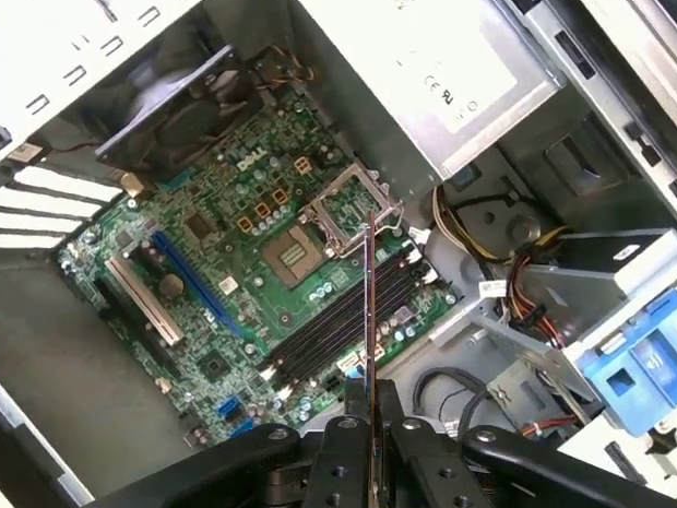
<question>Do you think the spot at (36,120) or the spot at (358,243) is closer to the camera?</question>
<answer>spot at (36,120)</answer>
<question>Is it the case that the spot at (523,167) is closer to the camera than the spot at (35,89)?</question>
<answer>No</answer>
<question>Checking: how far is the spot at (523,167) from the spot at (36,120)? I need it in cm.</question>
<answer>33.0</answer>
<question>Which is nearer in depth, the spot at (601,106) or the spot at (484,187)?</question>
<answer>spot at (601,106)</answer>
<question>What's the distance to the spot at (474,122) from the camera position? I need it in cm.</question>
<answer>21.7</answer>
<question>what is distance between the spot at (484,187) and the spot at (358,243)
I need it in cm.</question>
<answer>12.0</answer>
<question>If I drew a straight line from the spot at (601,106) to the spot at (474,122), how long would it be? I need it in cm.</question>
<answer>6.0</answer>
